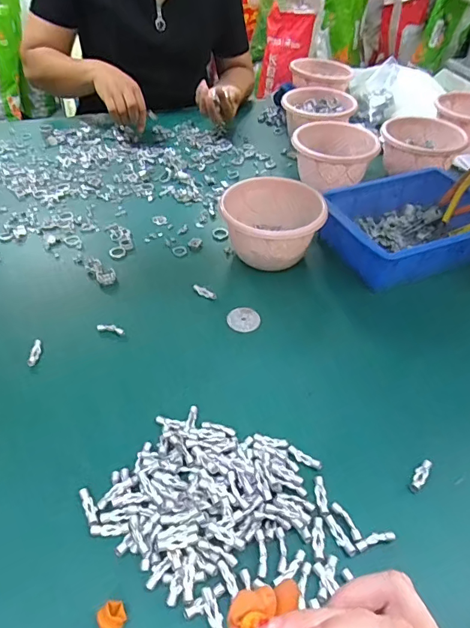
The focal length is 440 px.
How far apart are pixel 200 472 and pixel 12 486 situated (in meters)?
0.176

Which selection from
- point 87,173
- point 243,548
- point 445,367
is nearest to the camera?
point 243,548

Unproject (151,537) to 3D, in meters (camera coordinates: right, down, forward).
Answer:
(-0.071, 0.190, 0.379)

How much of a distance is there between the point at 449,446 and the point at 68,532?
38.2 cm

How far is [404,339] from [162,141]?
670 millimetres

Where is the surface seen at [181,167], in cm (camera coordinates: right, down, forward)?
(-10.4, -28.6, 86.7)

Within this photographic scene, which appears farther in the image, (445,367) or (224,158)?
(224,158)

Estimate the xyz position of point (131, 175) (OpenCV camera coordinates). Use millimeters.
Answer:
(-197, -263, 844)

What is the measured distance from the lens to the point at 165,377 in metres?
0.514

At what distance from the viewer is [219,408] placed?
48.7 cm

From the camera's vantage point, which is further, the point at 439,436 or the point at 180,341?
the point at 180,341

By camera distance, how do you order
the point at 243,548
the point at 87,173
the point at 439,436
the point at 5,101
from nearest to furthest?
1. the point at 243,548
2. the point at 439,436
3. the point at 87,173
4. the point at 5,101

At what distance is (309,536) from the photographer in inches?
15.27

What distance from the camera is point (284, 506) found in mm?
399

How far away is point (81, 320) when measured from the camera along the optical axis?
0.575m

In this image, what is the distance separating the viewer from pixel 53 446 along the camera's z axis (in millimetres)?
449

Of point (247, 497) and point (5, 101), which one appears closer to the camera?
point (247, 497)

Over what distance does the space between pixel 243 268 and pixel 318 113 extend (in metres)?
0.463

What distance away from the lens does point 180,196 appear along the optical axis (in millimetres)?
799

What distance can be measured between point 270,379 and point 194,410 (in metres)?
0.104

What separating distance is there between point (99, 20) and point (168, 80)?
18.2 centimetres

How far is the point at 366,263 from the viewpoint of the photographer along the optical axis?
626mm

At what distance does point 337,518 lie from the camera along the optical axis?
400 millimetres
